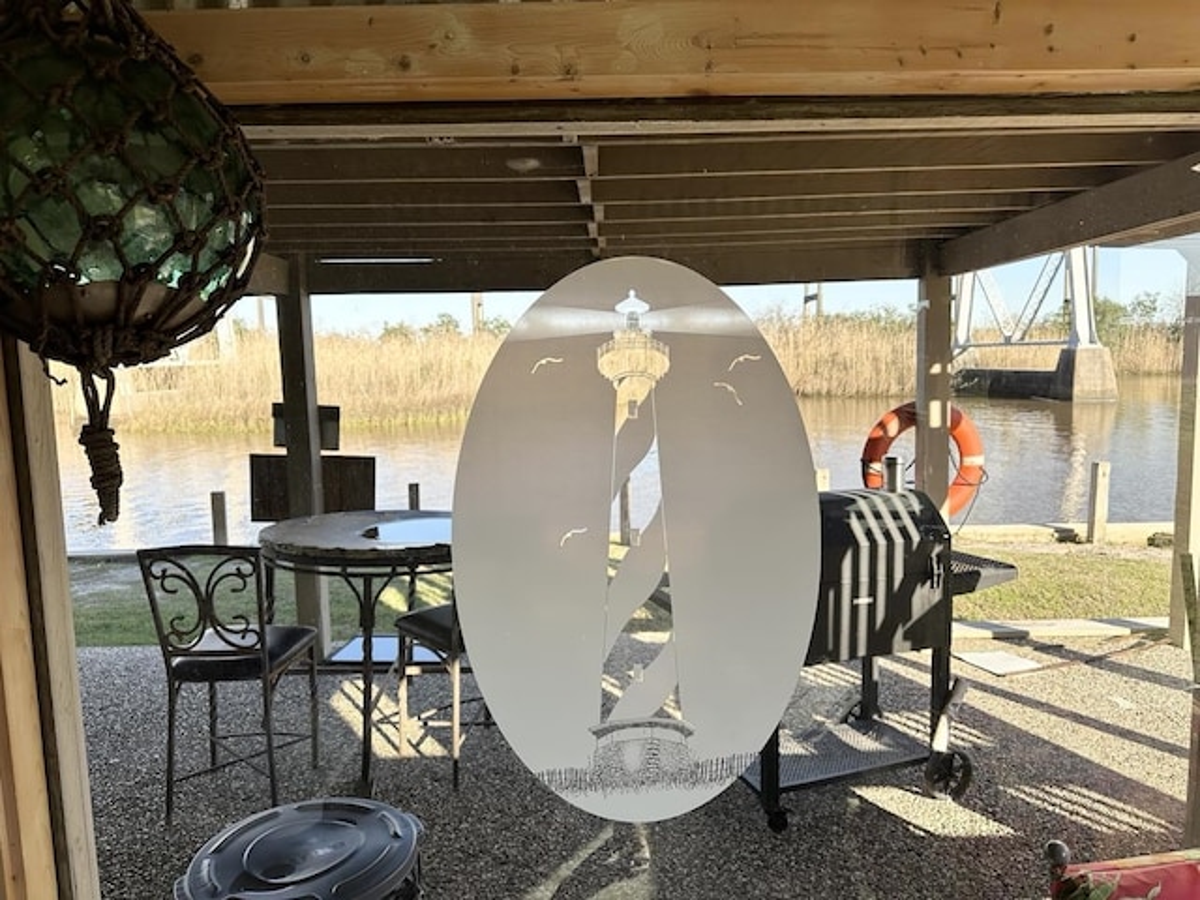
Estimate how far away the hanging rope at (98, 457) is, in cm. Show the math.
Opposite edges: (91, 371), (105, 525)
Real size: about 16.5 cm
Size in the image = sqrt((105 - 91)^2 + (525 - 371)^2) = 155 px
Focal length: about 800 px
Depth = focal length * real size / size in the image = 800 * 16.5 / 155 = 85.2 cm
